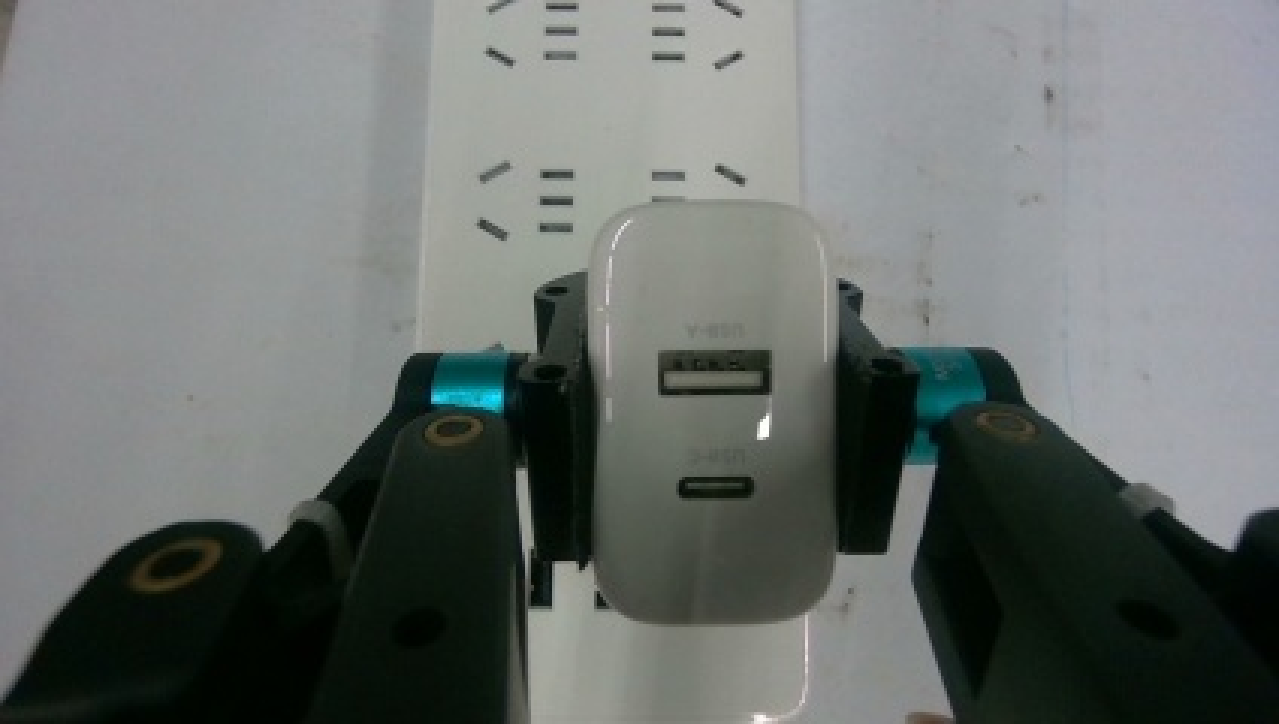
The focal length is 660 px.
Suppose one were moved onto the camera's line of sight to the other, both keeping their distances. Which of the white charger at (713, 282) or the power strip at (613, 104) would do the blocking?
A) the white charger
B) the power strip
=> A)
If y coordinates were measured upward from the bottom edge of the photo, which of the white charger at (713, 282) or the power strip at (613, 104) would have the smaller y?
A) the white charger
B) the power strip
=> A)
